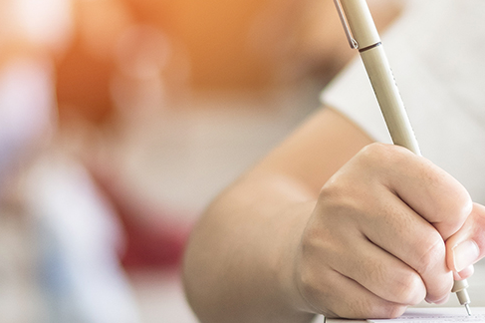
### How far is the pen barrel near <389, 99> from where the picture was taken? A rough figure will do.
Looks like 0.33m.

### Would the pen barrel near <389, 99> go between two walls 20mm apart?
yes

